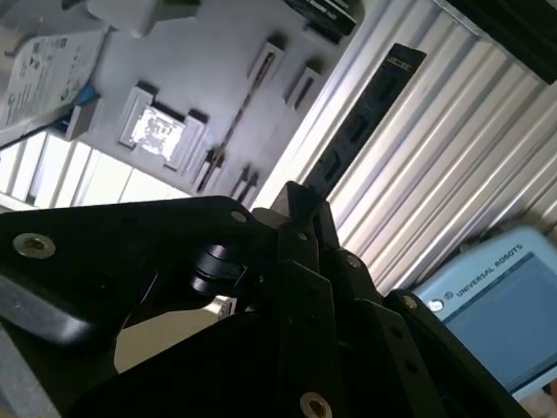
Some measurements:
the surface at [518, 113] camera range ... 369 mm
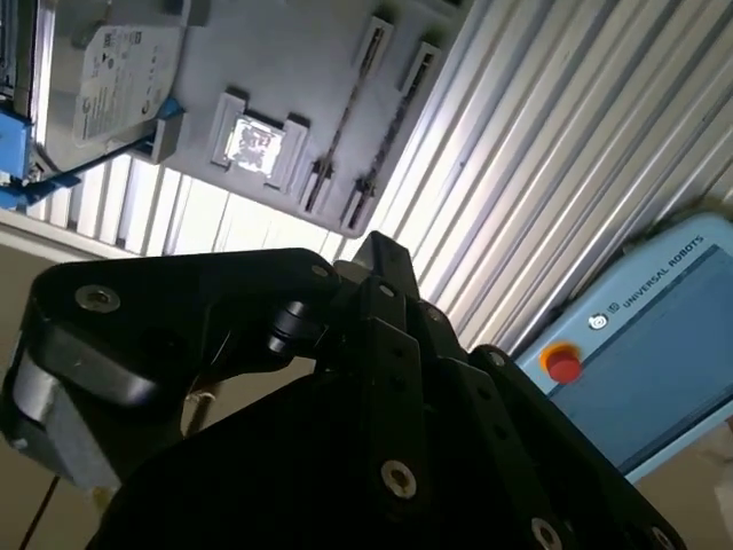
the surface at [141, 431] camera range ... 68 mm
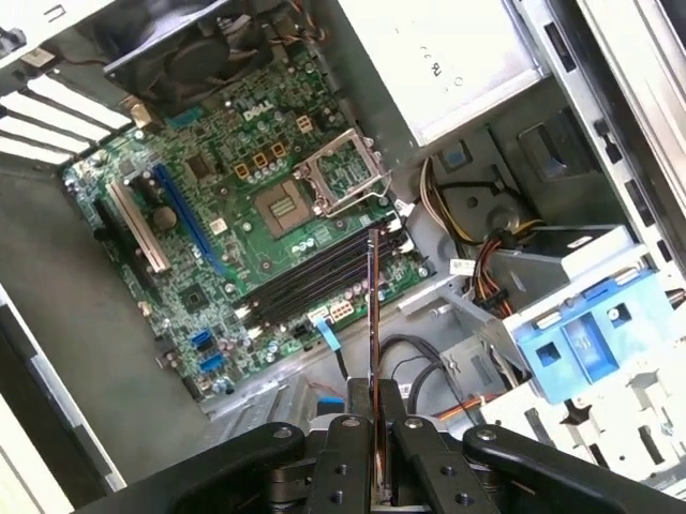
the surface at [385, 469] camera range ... 120 mm
